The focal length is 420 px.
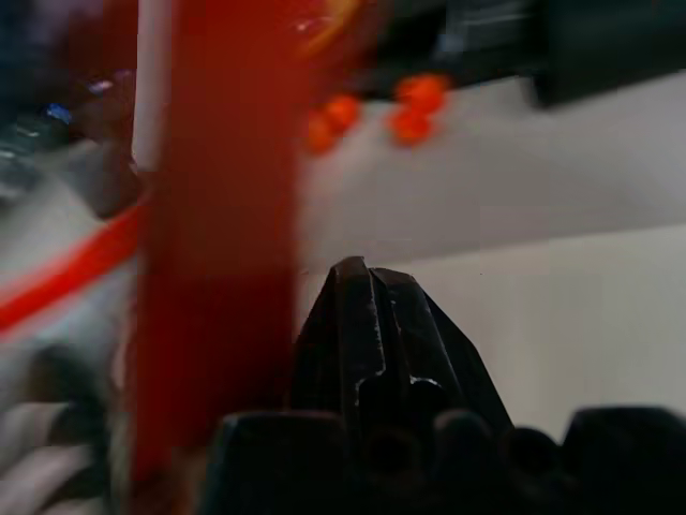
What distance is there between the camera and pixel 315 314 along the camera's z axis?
0.077m

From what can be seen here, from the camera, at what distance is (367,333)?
0.068 metres

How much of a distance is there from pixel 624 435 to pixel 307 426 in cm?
4.1

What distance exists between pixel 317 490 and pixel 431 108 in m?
0.346

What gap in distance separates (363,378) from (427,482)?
16 mm

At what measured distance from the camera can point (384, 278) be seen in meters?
0.084

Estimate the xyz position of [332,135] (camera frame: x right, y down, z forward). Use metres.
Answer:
(-0.004, -0.105, 0.366)

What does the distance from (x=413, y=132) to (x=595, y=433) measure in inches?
12.51

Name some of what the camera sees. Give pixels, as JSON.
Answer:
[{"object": "red wall", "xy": [213, 268]}]

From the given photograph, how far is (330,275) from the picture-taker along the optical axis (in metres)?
0.087

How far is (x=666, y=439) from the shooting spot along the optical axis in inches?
2.09

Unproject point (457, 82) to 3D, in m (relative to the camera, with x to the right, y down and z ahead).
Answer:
(0.103, -0.152, 0.366)

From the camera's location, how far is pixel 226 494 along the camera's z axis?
49mm

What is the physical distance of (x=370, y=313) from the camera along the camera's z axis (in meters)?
0.072

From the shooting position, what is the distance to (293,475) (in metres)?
0.051
